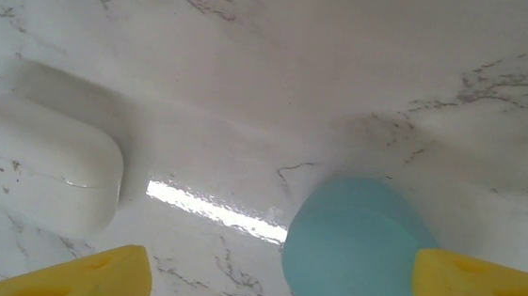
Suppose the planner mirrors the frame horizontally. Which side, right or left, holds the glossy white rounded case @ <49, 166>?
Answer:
right
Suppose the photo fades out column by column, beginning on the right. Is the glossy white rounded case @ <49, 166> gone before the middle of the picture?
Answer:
no
